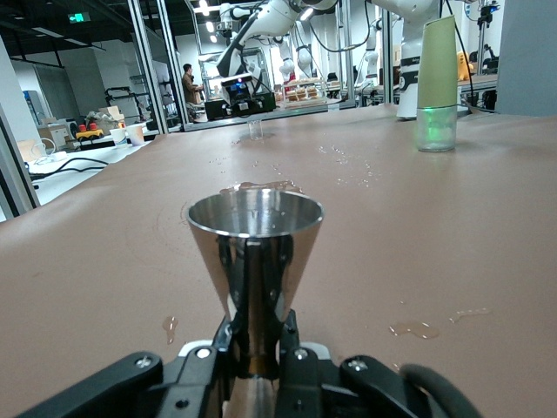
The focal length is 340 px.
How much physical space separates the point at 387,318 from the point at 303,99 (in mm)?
2485

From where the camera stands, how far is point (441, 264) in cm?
28.3

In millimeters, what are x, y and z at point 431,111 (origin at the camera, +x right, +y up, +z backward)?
(285, 193, -638)

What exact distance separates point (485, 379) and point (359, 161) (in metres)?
0.52

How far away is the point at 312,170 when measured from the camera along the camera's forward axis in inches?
25.28

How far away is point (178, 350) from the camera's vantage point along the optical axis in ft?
0.74

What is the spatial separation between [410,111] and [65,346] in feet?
3.64

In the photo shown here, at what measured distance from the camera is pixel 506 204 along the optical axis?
1.247 ft

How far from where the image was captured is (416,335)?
0.21 metres

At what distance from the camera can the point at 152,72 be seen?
1.59 m

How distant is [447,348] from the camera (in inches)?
7.80

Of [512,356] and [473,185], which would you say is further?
[473,185]

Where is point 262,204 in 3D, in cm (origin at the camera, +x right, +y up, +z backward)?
(-0.7, 0.3, -13.4)

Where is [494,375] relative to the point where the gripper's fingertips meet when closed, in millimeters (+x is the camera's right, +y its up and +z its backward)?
(124, -24, -13)

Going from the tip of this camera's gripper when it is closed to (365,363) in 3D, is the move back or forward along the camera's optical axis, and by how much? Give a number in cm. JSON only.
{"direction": "back", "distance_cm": 5.4}

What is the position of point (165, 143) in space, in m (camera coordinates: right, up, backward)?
(-0.474, 0.285, -1.381)

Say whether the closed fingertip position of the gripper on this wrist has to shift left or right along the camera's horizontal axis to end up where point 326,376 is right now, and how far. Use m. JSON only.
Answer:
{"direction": "right", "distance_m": 0.026}

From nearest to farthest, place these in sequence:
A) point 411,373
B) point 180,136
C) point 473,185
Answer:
point 411,373, point 473,185, point 180,136

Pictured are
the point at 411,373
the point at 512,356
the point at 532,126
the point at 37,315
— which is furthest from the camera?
the point at 532,126

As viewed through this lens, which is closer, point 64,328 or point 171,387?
point 171,387

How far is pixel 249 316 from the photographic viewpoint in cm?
11.2

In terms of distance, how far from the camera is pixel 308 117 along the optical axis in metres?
1.62

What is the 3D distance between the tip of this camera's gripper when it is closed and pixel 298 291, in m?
0.11

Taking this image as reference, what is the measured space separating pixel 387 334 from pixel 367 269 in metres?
0.08

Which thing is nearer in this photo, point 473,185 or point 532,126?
point 473,185

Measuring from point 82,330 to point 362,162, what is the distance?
0.53 meters
